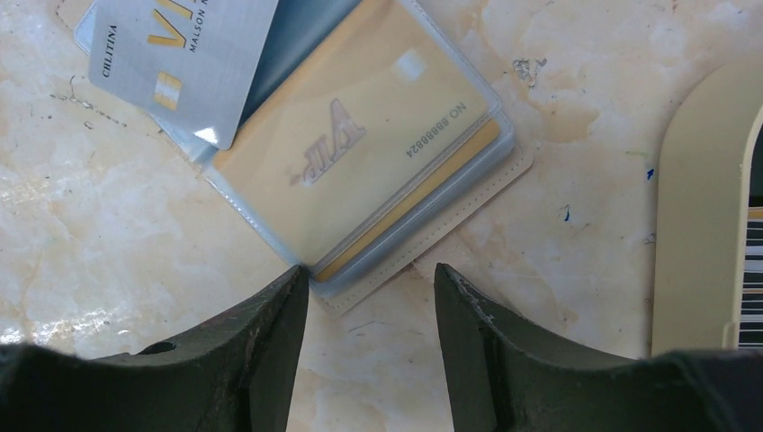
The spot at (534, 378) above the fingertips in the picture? no
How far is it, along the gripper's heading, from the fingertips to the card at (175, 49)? roughly 5.0cm
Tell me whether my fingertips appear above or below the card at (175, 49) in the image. below
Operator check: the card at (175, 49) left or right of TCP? left
